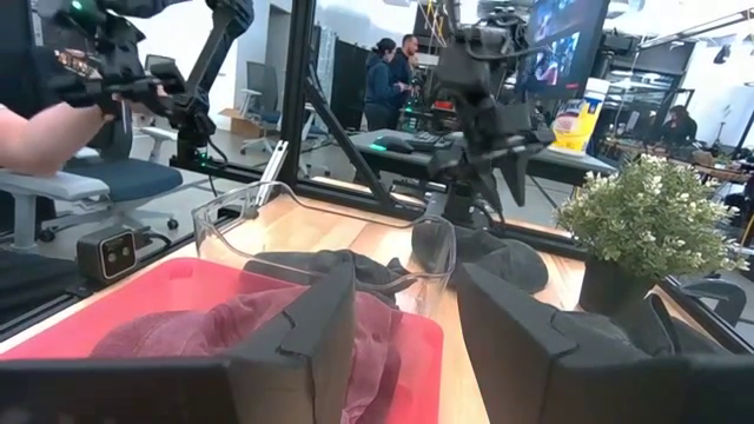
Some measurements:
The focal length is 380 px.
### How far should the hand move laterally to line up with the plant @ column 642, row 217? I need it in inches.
11.9in to the right

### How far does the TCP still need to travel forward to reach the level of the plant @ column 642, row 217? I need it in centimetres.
31.2cm

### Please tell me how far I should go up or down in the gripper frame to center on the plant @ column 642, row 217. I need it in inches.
4.0in down

